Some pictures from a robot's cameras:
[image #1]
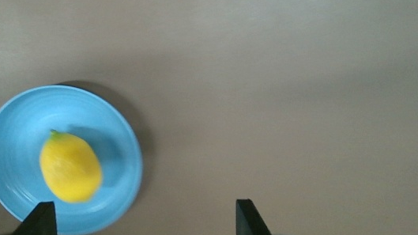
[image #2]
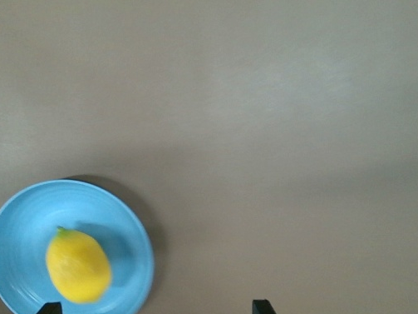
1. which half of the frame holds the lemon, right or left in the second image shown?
left
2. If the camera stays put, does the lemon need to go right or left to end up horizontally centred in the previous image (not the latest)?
right
